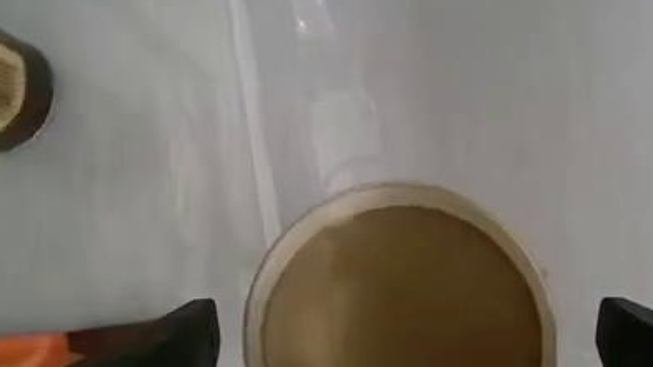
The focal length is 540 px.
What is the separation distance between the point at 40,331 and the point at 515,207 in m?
0.199

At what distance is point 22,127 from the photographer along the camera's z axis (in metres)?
0.228

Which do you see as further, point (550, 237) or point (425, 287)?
point (550, 237)

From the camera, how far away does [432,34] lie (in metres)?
0.221

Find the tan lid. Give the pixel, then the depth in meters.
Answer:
[400,336], 0.105 meters

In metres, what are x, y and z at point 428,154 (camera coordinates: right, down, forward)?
(0.041, -0.011, 0.214)

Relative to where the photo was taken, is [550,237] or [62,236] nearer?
[550,237]

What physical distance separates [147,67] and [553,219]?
0.579 ft

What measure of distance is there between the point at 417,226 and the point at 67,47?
0.650ft

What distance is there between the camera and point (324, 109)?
0.223 metres

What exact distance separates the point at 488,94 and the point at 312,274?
0.449ft

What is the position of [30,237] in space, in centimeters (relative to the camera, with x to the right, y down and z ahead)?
(-12.3, 2.3, 23.3)

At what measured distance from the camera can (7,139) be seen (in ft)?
0.745

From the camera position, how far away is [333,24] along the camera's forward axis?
227mm

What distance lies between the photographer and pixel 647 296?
19.4cm

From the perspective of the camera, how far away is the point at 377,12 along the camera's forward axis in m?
0.225

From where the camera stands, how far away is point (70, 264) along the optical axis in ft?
0.750
